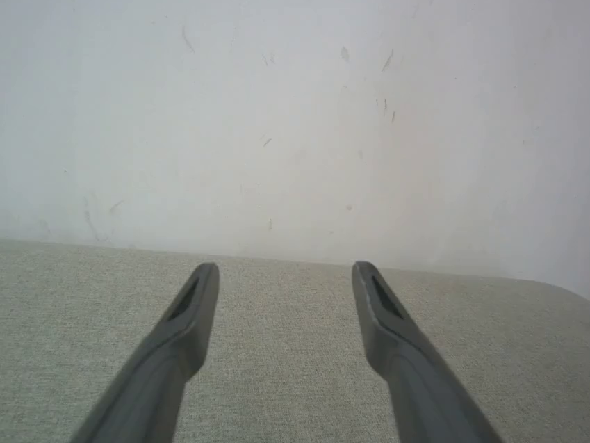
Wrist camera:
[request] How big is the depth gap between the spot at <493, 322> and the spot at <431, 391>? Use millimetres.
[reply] ~327 millimeters.
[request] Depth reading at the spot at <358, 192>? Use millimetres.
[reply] ~557 millimeters.
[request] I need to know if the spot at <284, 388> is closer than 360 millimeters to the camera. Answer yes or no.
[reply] Yes.
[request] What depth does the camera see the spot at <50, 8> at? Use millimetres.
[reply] ~379 millimeters.
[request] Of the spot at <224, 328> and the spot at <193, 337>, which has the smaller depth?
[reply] The spot at <193, 337>.
